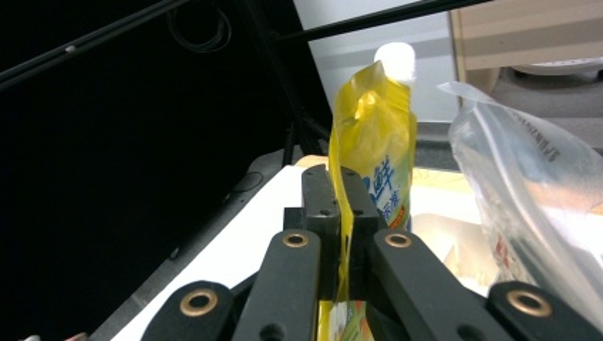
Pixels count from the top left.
What distance is there between the surface at (110, 151) and the surface at (295, 138)? Reply in plain English.

It's about 0.84 m.

Which has the larger distance to the camera, the surface at (187, 240) or the surface at (140, 39)? Reply in plain English.

The surface at (187, 240) is further.

Check if the surface at (582, 110) is closer to camera than the surface at (46, 127). Return a boolean.

False

Could you estimate how far the surface at (295, 138) is from the camera? Reply in plain English.

Around 1.63 m.

